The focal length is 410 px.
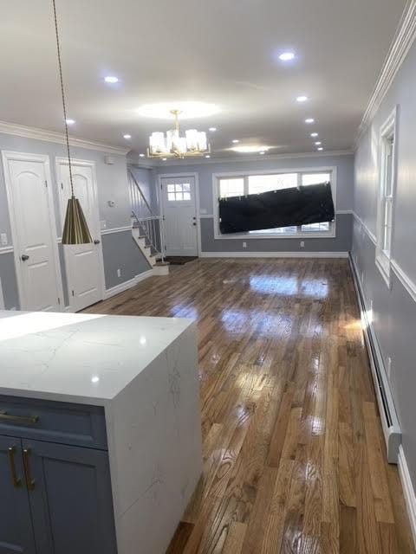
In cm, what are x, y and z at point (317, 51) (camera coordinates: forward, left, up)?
(265, -71, 147)

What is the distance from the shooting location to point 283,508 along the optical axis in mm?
2008

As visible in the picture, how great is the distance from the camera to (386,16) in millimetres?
2166

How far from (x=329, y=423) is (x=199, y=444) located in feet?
3.30

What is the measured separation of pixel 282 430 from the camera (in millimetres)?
2664

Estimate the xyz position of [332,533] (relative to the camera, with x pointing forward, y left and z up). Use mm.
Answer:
(1841, -563, -1163)

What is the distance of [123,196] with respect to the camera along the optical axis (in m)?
7.19

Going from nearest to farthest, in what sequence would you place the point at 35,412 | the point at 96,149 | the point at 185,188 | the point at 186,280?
1. the point at 35,412
2. the point at 96,149
3. the point at 186,280
4. the point at 185,188

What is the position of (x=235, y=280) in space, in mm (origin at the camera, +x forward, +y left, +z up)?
(7500, -503, -56)

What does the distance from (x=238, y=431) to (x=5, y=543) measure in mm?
1457

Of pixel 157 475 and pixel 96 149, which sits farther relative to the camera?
pixel 96 149

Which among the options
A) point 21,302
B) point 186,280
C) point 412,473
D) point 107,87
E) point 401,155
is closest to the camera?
point 412,473

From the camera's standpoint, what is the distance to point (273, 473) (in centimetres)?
227

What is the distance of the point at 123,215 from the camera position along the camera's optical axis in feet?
23.6

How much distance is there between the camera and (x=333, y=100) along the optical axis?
407cm

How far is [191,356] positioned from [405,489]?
1.27 meters

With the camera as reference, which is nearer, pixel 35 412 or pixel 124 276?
pixel 35 412

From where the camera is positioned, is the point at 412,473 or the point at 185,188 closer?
the point at 412,473

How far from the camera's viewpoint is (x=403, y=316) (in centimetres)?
231

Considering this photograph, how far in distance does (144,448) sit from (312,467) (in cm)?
119

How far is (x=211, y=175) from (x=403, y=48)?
753 cm

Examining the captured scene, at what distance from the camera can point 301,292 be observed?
20.9ft

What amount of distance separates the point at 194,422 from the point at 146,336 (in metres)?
0.57
